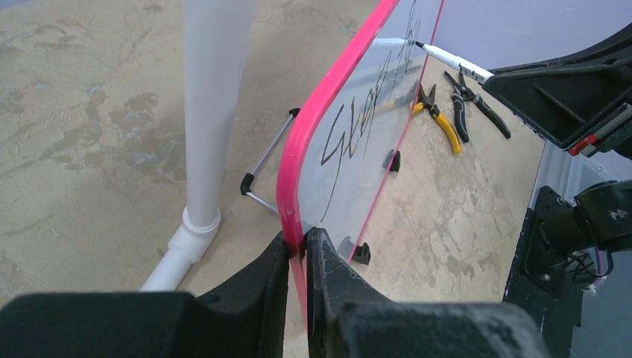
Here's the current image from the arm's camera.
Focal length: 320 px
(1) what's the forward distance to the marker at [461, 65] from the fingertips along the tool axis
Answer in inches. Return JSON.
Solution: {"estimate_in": 6.5}
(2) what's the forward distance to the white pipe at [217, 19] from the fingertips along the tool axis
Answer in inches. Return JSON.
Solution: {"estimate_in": 1.8}
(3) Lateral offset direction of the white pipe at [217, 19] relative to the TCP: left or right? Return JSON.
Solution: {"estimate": "left"}
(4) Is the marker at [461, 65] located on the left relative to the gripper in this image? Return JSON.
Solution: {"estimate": false}
